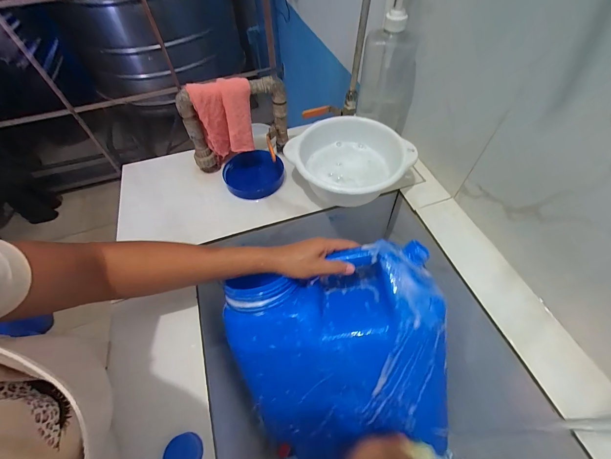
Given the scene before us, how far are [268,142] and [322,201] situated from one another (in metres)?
0.16

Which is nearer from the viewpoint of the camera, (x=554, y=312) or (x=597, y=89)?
(x=597, y=89)

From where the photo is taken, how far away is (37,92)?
1290mm

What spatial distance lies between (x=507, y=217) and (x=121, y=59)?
164.4 centimetres

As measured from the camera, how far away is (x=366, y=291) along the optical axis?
42.7 cm

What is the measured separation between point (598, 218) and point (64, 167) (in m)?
2.08

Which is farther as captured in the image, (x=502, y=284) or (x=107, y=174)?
(x=107, y=174)

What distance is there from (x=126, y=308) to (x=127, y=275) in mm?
130

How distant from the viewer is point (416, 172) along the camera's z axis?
1.851ft

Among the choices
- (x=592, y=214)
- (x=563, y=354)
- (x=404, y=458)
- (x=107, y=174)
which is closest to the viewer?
(x=592, y=214)

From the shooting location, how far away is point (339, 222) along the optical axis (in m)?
0.56

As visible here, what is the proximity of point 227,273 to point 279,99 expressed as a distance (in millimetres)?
337

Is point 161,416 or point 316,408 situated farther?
point 316,408

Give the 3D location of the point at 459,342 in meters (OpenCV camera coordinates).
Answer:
(0.276, 0.202, 0.495)

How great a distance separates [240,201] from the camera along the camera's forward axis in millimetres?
550

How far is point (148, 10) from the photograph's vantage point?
43.18 inches

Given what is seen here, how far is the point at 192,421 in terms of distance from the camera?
339 millimetres

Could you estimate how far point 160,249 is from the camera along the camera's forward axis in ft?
1.15

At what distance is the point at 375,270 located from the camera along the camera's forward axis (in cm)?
46.9

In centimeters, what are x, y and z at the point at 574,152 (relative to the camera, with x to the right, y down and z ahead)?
(31.5, -9.0, 32.2)

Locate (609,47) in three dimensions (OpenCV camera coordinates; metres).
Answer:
(0.299, -0.179, 0.271)

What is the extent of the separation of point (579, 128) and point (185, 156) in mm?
646

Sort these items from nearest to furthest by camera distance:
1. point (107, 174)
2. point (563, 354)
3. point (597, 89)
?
point (597, 89) → point (563, 354) → point (107, 174)
